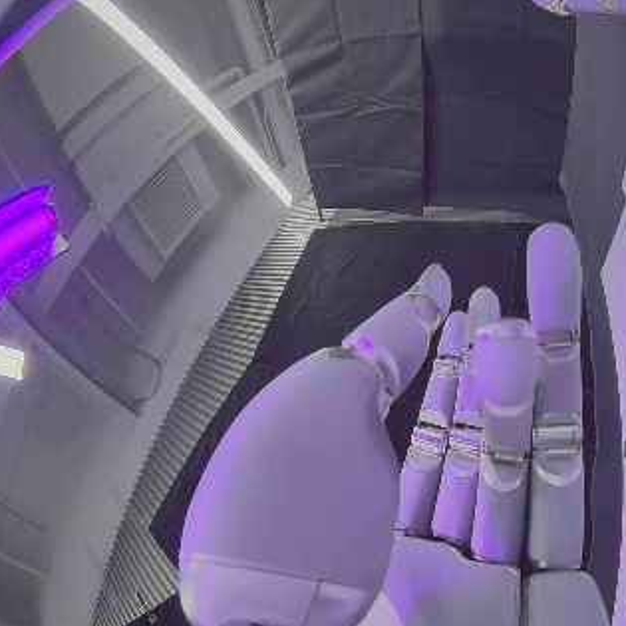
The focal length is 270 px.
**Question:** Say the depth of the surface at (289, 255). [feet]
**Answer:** 6 ft

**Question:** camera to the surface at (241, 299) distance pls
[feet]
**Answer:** 5 ft

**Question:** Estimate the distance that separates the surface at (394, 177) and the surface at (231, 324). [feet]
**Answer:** 4 ft

